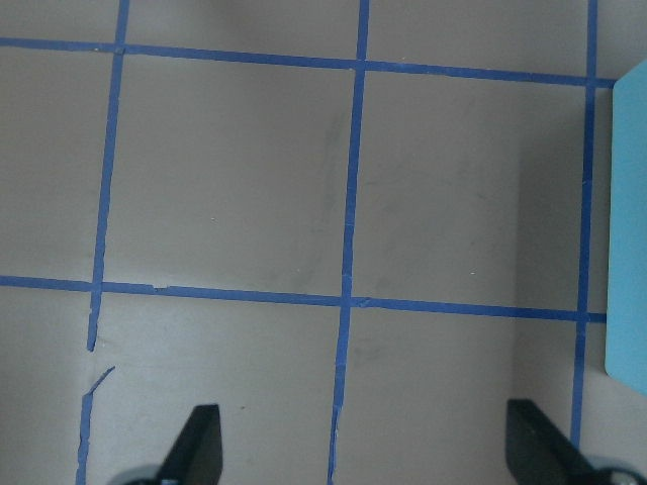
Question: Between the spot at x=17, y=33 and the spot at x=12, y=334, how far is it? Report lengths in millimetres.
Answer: 301 millimetres

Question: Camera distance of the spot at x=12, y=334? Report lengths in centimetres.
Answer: 46 centimetres

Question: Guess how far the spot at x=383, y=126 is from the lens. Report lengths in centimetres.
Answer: 47 centimetres

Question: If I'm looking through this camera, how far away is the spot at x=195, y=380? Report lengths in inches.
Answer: 18 inches

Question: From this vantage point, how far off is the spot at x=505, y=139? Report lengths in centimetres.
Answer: 48 centimetres

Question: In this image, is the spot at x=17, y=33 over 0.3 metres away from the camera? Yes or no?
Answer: yes

